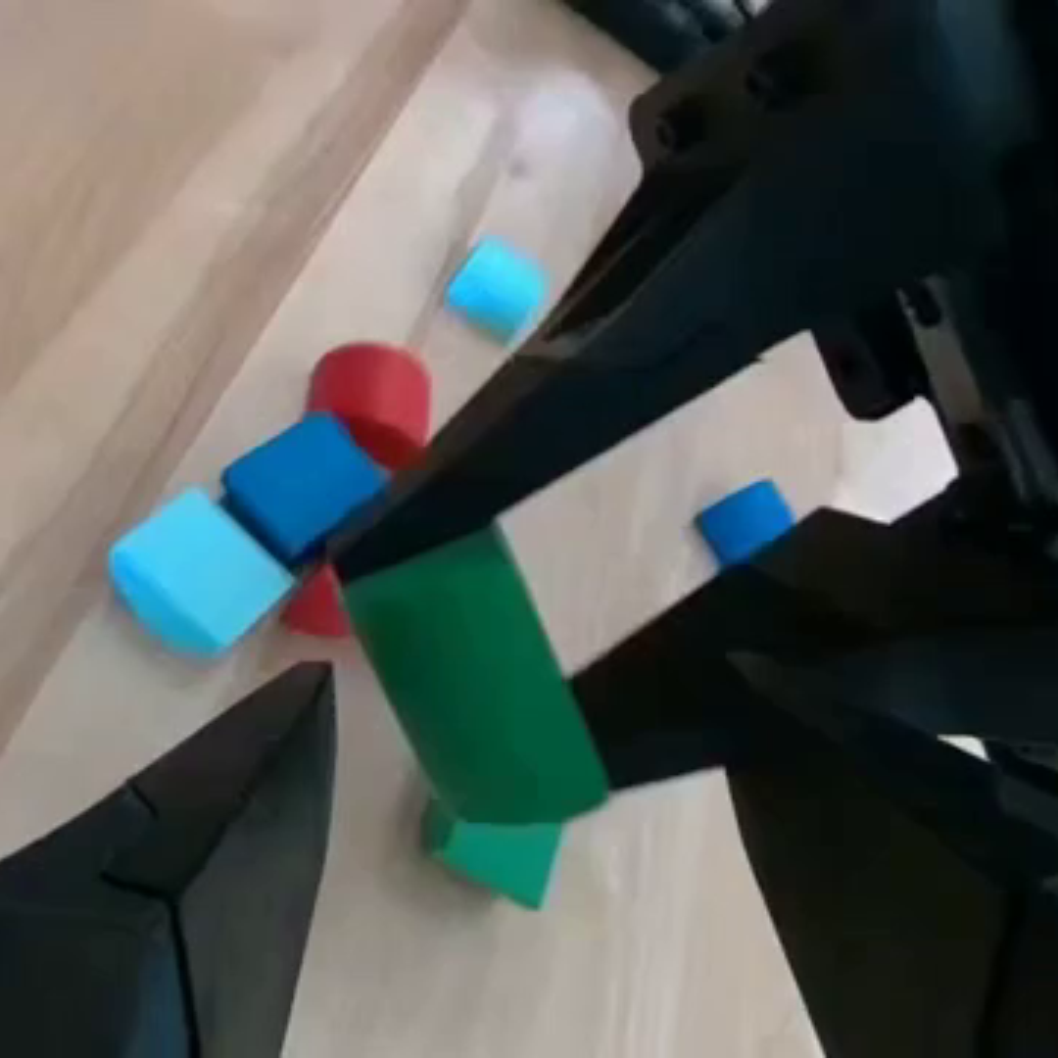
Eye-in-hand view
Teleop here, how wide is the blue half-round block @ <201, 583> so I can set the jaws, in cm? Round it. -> 4 cm.
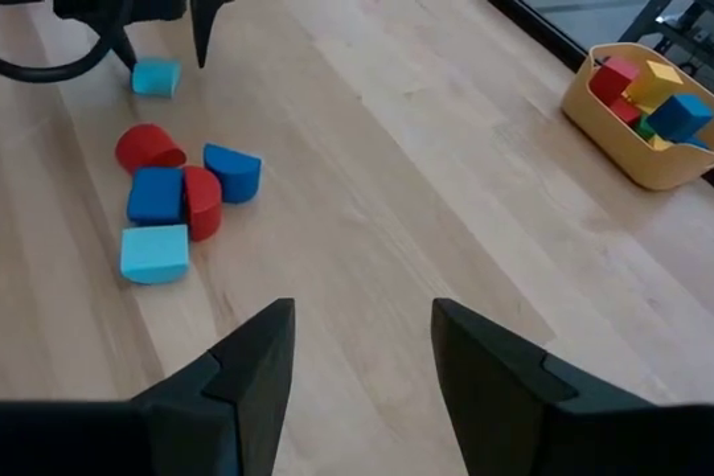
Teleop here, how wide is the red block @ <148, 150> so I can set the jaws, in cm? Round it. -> 4 cm.
